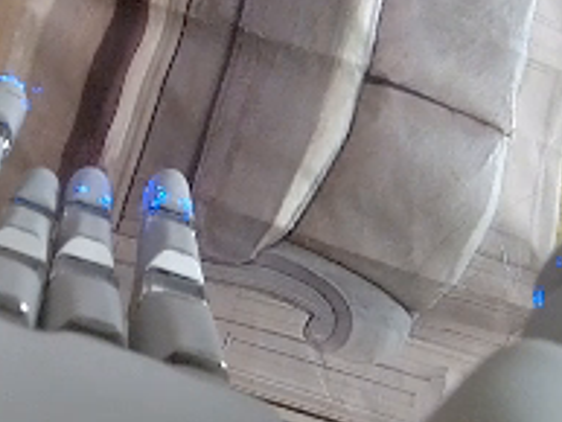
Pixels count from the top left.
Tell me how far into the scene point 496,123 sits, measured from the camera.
63 centimetres
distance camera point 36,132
54 centimetres
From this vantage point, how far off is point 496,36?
64 centimetres
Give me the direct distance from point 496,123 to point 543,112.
5 centimetres
